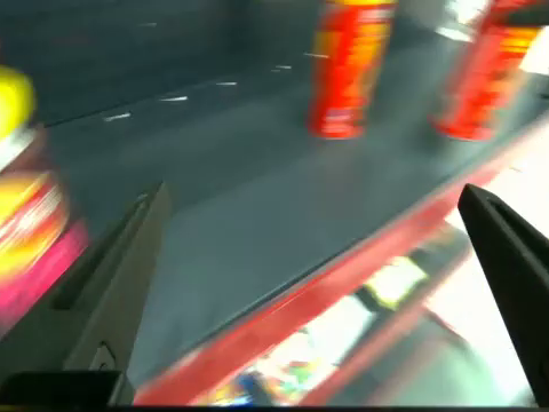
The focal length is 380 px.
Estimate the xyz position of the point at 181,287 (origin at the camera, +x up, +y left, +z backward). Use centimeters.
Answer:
(-6.9, 7.8, -31.6)

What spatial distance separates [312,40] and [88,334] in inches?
23.26

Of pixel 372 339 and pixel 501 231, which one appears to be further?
pixel 372 339

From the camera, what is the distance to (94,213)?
372mm

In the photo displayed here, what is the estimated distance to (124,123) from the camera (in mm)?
461

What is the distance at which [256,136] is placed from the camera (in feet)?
1.559

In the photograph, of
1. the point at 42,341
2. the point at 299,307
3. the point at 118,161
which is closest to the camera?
the point at 42,341

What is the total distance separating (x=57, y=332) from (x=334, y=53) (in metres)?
0.414

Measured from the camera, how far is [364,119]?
1.685 feet

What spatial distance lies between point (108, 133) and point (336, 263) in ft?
1.009

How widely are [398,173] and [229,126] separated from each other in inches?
8.66

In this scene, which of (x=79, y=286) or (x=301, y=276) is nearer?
(x=79, y=286)

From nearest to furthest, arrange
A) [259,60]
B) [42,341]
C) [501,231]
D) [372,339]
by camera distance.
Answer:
1. [42,341]
2. [501,231]
3. [259,60]
4. [372,339]

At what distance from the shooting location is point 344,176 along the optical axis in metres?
0.428

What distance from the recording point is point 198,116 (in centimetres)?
49.2

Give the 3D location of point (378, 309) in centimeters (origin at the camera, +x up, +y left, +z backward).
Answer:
(-21.3, -21.2, -75.5)

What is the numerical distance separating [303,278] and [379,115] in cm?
29.7

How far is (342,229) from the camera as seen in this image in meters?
0.370

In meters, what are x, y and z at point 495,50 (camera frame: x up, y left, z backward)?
(0.166, -0.237, -0.392)

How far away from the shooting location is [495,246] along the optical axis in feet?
0.337

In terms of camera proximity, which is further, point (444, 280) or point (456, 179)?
point (444, 280)

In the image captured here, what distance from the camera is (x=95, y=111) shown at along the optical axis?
0.459m

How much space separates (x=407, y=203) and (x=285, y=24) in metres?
0.306
